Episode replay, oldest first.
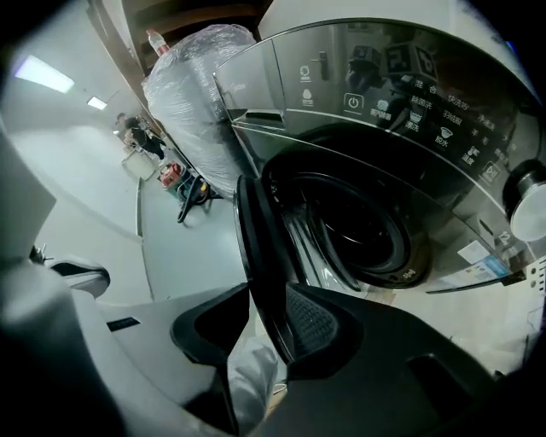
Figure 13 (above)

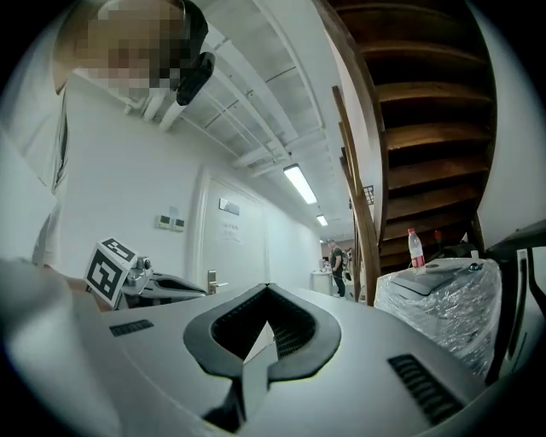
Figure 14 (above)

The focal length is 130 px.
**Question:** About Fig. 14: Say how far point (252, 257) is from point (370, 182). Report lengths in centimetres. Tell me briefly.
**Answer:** About 409.2 cm apart.

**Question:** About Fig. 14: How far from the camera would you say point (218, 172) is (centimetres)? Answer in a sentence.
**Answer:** That's 126.8 cm.

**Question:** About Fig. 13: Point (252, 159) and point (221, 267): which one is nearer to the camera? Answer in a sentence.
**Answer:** I'd say point (252, 159).

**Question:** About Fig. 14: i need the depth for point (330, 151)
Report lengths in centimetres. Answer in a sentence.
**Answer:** The camera is 135.7 cm from point (330, 151).

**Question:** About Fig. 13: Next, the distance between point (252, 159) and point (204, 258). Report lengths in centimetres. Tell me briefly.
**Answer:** Straight line: 90.6 cm.

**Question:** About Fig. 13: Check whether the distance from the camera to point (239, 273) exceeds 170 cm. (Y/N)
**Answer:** N

